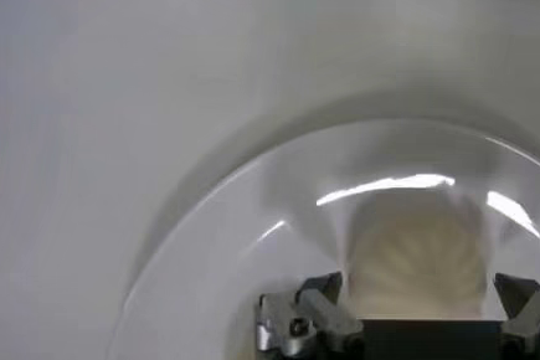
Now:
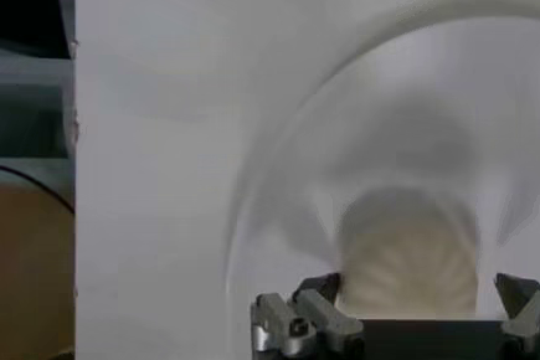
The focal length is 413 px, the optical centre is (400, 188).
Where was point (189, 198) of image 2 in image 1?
[82, 273]
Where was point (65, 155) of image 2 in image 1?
hidden
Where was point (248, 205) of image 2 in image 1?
[134, 293]
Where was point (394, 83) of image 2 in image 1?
[299, 174]
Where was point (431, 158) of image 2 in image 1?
[337, 248]
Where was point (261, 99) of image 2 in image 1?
[165, 177]
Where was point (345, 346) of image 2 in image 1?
on the gripper
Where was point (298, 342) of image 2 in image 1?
on the gripper
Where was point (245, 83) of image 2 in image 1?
[149, 159]
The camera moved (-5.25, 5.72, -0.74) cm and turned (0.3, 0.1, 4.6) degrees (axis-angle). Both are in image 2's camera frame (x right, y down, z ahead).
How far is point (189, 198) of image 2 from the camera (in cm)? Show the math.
In image 1: (82, 273)
Lens distortion: small
With the camera's turn undone = (82, 273) rotated by (-0.3, -0.1, -4.6) degrees = (88, 301)
Parallax in y = 301 - 198 = 103 px
Pixels from centre = 301 - 188 = 113 px
Depth = (focal length * move down - pixels from centre * move ahead) / parallax = (413 * 5.72 - 113 * (-0.74)) / 103 = (2362.36 - (-83.62)) / 103 = 2445.98 / 103 = 23.7 cm
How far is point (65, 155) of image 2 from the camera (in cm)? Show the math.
In image 1: hidden, so can't triangulate
Estimated depth: about 71.7 cm
